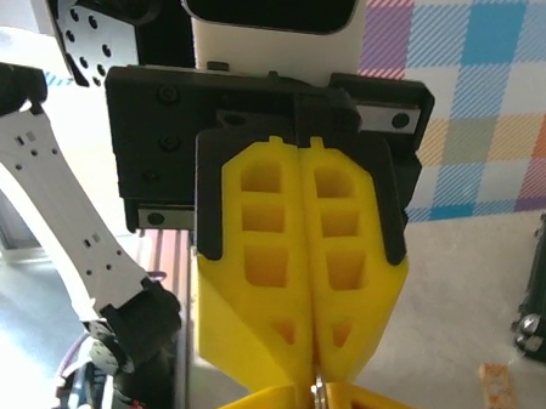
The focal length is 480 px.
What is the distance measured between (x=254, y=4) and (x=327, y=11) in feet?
0.06

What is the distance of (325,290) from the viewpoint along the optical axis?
106 millimetres

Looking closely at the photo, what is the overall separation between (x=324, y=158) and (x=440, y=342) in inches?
21.32

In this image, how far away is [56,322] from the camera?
25.46 inches

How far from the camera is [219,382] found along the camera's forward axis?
1.831ft

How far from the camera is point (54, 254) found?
45.2 centimetres

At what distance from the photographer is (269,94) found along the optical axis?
0.14m

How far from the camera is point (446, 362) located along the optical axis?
1.862ft

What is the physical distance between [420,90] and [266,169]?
7.1cm

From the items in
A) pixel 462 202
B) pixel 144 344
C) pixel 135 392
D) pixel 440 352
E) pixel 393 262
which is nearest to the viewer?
pixel 393 262

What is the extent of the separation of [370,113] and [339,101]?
2.1 cm

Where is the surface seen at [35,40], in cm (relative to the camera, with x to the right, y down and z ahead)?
(-14.0, -9.7, 29.7)

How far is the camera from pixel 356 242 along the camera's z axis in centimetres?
11.3

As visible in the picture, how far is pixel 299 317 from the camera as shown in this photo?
10.1 cm

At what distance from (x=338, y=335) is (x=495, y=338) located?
582 millimetres

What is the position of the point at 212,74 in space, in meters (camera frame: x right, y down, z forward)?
(-0.018, -0.039, 0.149)

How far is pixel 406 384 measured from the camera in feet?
1.78

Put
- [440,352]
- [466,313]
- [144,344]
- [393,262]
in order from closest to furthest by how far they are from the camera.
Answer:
[393,262] → [144,344] → [440,352] → [466,313]

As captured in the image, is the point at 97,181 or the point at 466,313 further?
the point at 97,181

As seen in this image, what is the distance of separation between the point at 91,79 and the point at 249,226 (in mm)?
186

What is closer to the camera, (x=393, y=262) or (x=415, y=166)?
(x=393, y=262)

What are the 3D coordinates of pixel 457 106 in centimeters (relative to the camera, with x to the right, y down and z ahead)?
(29.7, -15.8, 75.9)
